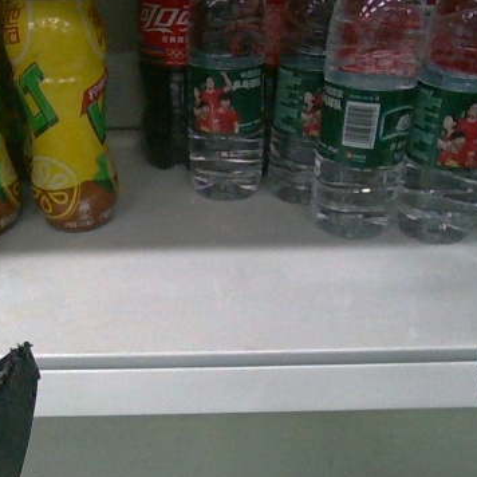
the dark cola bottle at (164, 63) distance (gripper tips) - 40 centimetres
